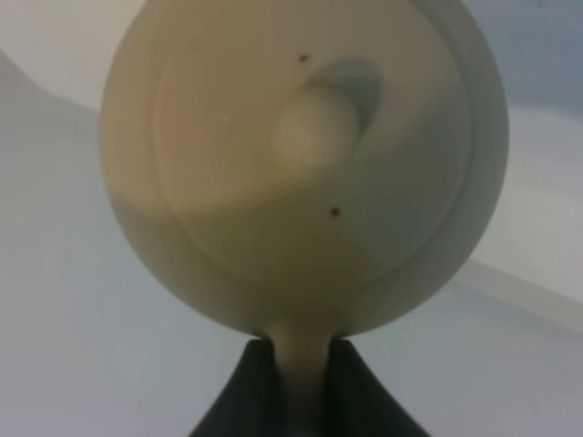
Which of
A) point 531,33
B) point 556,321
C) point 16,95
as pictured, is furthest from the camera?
point 16,95

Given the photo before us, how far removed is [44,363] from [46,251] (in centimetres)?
8.3

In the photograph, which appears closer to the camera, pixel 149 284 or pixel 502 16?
pixel 502 16

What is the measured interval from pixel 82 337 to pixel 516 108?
13.27 inches

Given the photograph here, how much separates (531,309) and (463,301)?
44 mm

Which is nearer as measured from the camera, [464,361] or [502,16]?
[502,16]

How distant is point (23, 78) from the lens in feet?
1.484

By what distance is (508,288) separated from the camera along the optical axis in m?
0.374

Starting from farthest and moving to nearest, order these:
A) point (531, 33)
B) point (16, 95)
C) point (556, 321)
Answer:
1. point (16, 95)
2. point (556, 321)
3. point (531, 33)

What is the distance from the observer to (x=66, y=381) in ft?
1.345

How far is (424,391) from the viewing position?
38.7cm

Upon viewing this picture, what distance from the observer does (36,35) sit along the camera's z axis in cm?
39.3

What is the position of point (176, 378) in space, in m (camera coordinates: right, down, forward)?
(-0.086, 0.121, 0.417)

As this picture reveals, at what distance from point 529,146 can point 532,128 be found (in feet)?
0.042

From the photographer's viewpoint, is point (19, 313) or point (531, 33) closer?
point (531, 33)

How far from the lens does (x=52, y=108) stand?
0.457 meters

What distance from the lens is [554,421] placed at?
1.172 ft

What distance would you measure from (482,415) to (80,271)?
0.308m

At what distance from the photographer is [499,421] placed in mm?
365

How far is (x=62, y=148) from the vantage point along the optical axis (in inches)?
17.78

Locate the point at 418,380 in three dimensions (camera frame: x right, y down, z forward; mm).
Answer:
(89, 114, 390)

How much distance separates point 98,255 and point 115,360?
81mm

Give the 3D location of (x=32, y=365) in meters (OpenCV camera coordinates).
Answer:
(-0.190, 0.109, 0.411)
